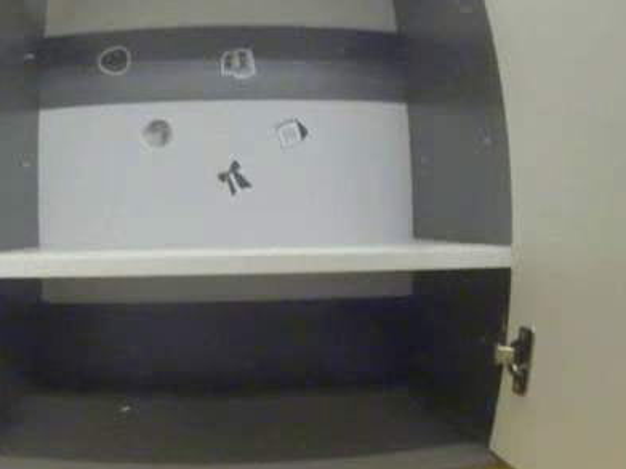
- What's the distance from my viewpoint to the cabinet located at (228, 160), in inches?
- Its depth is about 26.9 in.
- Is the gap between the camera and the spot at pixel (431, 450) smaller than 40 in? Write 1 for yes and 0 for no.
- 1
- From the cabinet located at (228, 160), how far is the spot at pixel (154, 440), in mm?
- My estimate is 419 mm.
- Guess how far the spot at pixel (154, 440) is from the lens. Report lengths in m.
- That's 0.474 m.
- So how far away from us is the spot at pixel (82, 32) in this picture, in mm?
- Estimated at 635 mm.
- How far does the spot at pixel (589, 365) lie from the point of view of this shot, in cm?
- It's roughly 33.7 cm from the lens.
